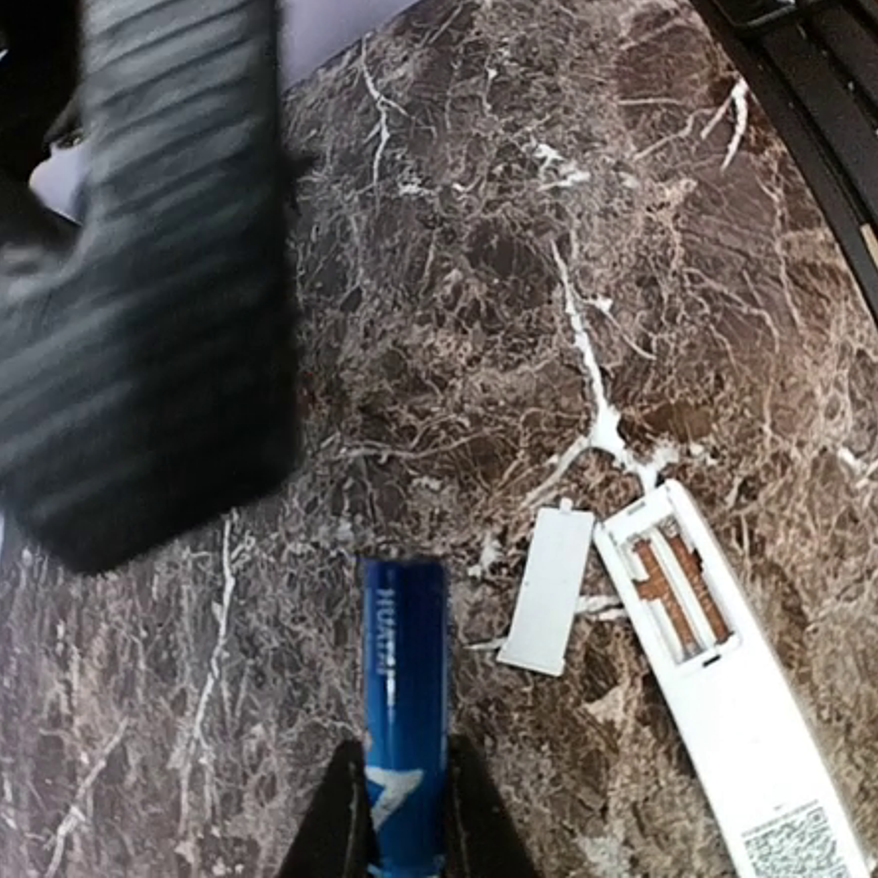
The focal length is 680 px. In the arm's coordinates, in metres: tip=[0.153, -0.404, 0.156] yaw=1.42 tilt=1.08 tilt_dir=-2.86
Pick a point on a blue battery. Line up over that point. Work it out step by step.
Blue battery: pixel (404, 592)
Where the gripper would land: (674, 738)
Offset right in the picture ≈ 0.019 m, after correcting for the viewing angle (in raw pixels, the point is left of the landing spot)
Offset up in the picture ≈ 0.020 m
Picture right, in the arm's axes = (cos(yaw), sin(yaw)) = (cos(1.42), sin(1.42)) = (0.150, 0.989)
Picture up, in the arm's axes = (-sin(yaw), cos(yaw)) = (-0.989, 0.150)
Move = offset right · picture right + offset up · picture up = 0.019 · (0.150, 0.989) + 0.020 · (-0.989, 0.150) = (-0.017, 0.022) m
New position = tip + move = (0.153, -0.404) + (-0.017, 0.022) = (0.136, -0.382) m
Length of the move = √((-0.017)² + 0.022²) = 0.028 m
Already lined up (within 0.02 m)? 0.028 ≥ 0.02, so no
